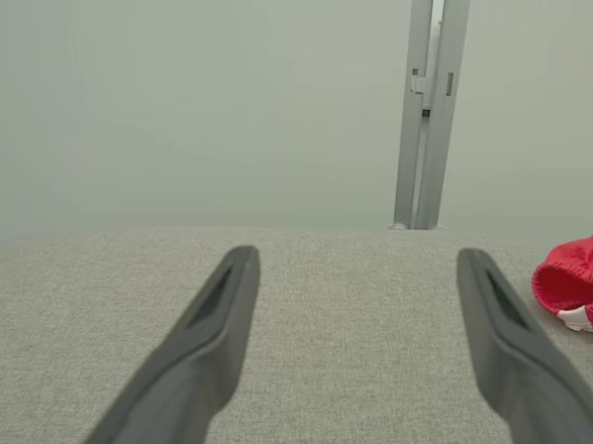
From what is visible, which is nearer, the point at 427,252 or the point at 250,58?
the point at 427,252

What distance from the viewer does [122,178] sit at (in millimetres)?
848

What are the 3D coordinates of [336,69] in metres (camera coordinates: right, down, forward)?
(0.064, -0.240, 0.771)

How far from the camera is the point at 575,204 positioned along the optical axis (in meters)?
0.84

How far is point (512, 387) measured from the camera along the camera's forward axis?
0.244 ft

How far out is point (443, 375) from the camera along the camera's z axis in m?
0.30

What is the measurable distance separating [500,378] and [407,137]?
767 millimetres

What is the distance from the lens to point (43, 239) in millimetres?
524

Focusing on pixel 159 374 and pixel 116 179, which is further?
pixel 116 179

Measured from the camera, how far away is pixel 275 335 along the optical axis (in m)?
0.34

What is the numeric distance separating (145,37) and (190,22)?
0.07 metres

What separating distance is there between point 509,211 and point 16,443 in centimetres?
79.5

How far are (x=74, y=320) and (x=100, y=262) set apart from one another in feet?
0.31

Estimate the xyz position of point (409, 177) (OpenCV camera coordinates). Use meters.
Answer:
(0.196, -0.079, 0.838)

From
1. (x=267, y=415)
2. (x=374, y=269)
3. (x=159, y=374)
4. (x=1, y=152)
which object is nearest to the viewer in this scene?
(x=159, y=374)

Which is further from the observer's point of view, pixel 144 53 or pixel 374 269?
pixel 144 53

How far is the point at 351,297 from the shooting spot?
0.39 m

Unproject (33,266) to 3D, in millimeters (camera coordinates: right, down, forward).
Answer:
(-236, 41, 462)

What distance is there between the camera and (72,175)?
2.784 feet

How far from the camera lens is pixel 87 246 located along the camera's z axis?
0.50 m

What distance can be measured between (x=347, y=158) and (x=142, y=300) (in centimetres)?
50.9

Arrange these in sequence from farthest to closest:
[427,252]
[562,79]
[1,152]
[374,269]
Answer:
[1,152] → [562,79] → [427,252] → [374,269]

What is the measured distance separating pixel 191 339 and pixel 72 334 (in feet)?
1.03
